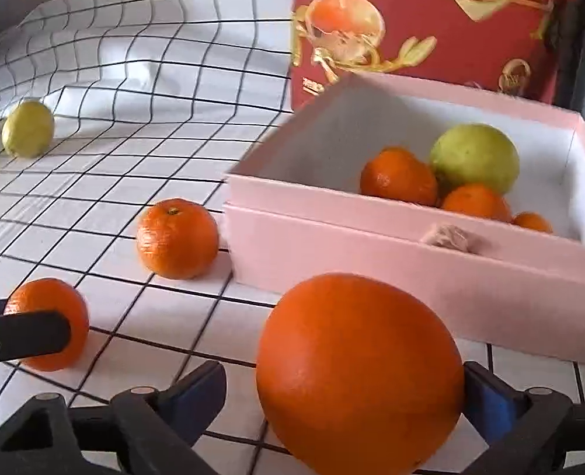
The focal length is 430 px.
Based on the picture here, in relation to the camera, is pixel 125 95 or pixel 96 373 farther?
pixel 125 95

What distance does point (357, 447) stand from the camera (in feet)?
0.30

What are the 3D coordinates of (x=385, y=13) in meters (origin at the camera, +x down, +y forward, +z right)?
(-0.183, 0.315, 0.070)

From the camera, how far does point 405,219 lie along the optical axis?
17.7 cm

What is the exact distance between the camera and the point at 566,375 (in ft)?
0.56

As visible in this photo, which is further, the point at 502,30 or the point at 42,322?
the point at 502,30

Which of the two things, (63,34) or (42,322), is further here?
(63,34)

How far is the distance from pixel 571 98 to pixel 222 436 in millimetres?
389

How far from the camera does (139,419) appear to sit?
79 mm

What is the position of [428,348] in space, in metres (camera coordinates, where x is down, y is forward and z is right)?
(0.026, 0.095, 0.031)

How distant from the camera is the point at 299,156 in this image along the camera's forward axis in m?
0.27

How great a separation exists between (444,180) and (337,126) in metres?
0.10

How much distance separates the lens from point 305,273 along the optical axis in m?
0.21

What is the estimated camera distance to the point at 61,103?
46.9 centimetres

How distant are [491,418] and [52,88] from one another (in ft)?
1.96

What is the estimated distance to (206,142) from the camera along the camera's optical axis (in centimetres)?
40.0
